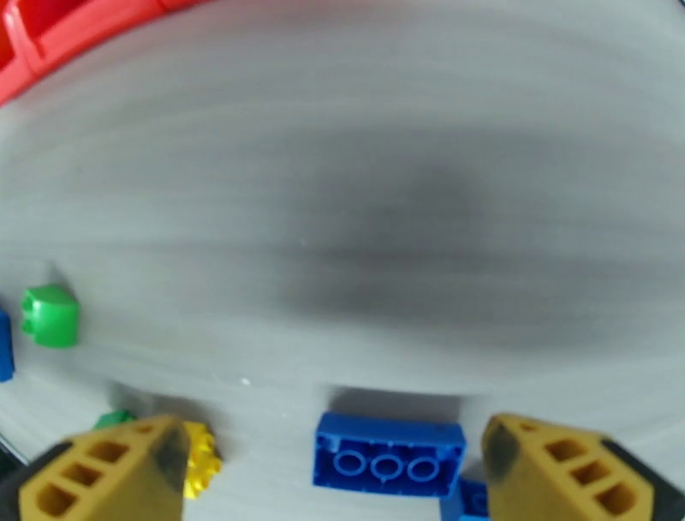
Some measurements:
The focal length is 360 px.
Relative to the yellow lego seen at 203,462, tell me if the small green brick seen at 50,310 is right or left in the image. left
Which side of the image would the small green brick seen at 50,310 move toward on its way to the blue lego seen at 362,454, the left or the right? right
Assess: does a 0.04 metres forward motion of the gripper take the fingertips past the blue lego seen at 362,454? yep
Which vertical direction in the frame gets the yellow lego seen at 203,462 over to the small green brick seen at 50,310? up
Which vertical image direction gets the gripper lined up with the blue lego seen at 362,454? down
